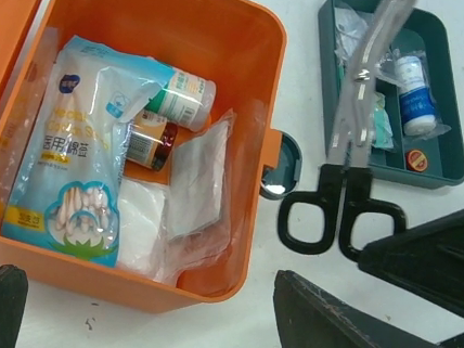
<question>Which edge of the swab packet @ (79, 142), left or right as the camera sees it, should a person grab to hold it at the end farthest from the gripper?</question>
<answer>left</answer>
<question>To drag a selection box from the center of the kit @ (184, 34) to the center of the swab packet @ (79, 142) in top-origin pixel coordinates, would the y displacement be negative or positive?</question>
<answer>positive</answer>
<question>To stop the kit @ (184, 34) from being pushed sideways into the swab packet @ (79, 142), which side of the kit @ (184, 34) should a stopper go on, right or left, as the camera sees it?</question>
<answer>left</answer>
